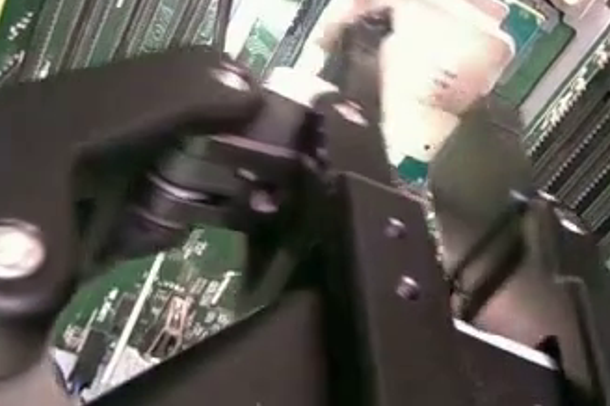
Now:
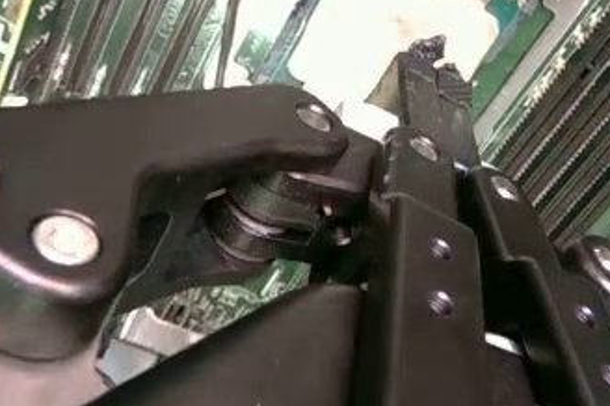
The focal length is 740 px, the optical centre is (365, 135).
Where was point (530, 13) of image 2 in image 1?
[550, 32]
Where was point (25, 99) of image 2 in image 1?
out of view
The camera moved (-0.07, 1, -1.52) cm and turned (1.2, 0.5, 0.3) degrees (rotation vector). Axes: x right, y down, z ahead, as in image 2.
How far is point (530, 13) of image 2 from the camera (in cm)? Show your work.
Match in image 1: (550, 32)
Lens distortion: small
Without the rotation = (550, 32) rotated by (-1.2, -0.5, -0.3) degrees = (542, 47)
Parallax in y = 47 − 13 = 34 px
Pixels from centre = 47 − 135 = -88 px
Depth = (focal length × move down − pixels from centre × move ahead) ÷ parallax = (740 × 1 − (-88) × (-1.52)) ÷ 34 = (740 − 133.76) ÷ 34 = 606.24 ÷ 34 = 17.8 cm
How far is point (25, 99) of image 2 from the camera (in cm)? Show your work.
Match in image 1: out of view, so can't triangulate
Depth by eye ≈ 18.4 cm
